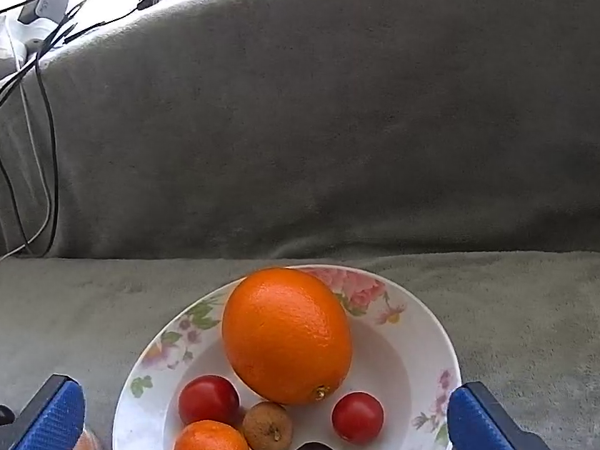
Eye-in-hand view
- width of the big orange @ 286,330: 2.4 inches.
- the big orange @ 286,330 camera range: 7.8 inches.
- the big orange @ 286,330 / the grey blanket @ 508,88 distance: 7.4 inches.
